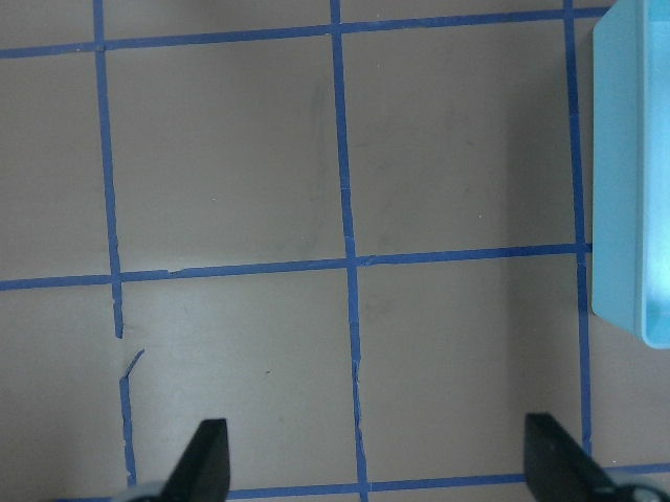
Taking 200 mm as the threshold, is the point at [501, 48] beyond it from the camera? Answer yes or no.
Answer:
Yes
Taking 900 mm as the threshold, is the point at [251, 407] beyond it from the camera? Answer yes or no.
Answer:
No
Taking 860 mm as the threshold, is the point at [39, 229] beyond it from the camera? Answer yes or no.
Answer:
No
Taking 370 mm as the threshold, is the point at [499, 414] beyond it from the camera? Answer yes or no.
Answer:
Yes
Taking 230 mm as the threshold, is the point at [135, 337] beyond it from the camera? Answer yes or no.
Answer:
Yes
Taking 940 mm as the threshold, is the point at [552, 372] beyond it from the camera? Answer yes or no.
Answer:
No
